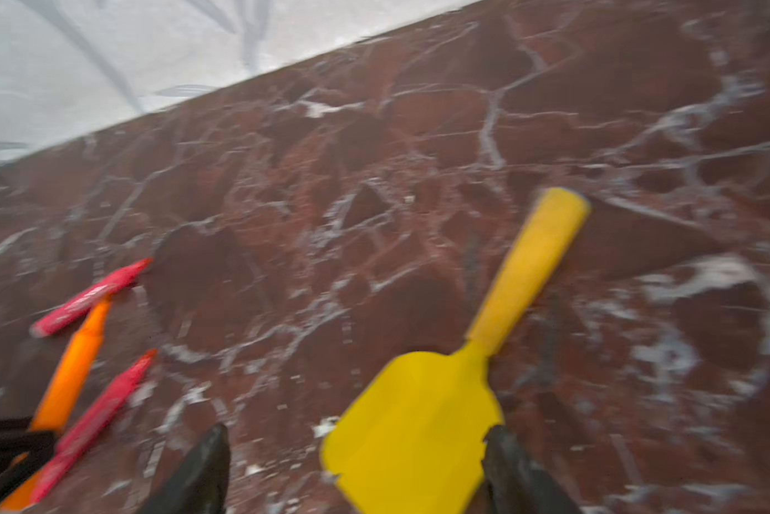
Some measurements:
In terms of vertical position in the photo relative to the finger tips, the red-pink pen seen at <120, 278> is further up.
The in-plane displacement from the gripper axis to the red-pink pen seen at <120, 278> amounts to 21.5 centimetres to the left and 11.2 centimetres down.
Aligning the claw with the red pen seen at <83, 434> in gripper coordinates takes 19.4 centimetres to the left and 16.2 centimetres down.
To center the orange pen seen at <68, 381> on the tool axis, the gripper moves 17.0 centimetres to the left and 9.3 centimetres down.
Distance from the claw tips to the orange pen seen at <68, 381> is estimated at 22.0 centimetres.
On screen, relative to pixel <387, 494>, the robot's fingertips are higher.
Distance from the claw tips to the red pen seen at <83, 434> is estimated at 28.1 centimetres.
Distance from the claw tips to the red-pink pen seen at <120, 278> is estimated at 33.8 centimetres.
